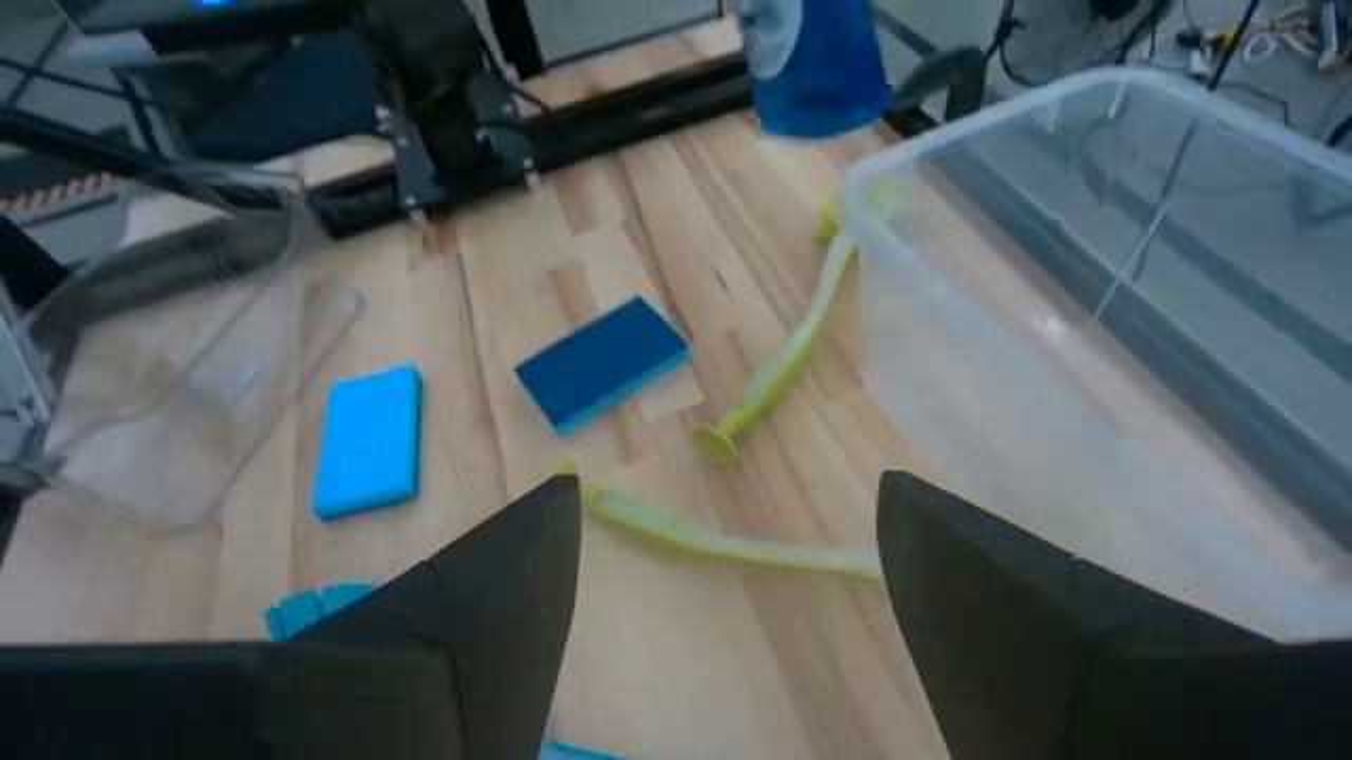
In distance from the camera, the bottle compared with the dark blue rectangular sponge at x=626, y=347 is closer.
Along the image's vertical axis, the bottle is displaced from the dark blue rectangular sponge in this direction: up.
